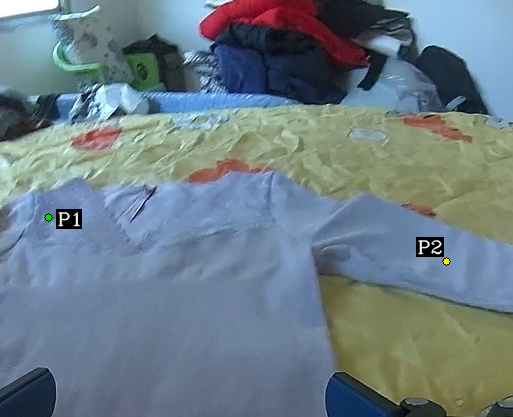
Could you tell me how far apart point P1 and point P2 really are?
368 mm
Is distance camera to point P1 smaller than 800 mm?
yep
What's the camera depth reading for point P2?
310 mm
